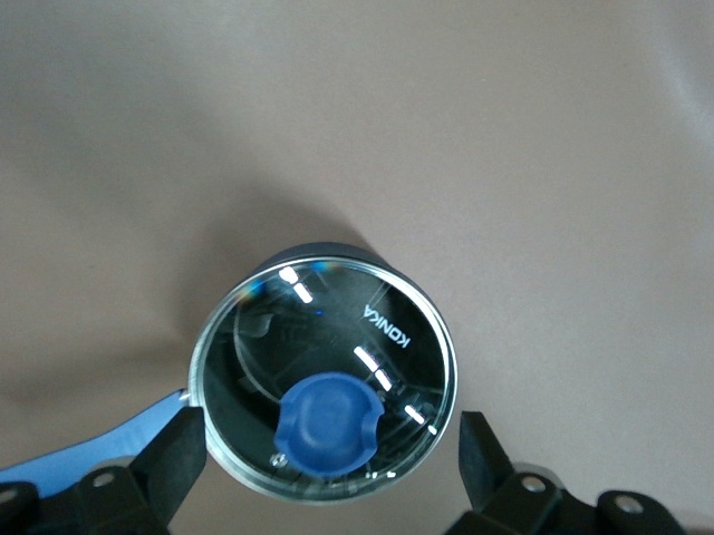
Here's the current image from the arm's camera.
<question>Report the 3D vector pointing from the gripper's fingertips to the blue knob. Axes: x right, y up, z backward. Units: centimeters.</question>
<answer>[-0.6, -1.2, -6.6]</answer>
<question>Measured from the gripper fingertips, where does the lid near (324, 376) sit? Use centimeters and the camera axes x right, y up, z backward, and give x, y, z.</question>
<answer>[-0.8, 1.0, -5.5]</answer>
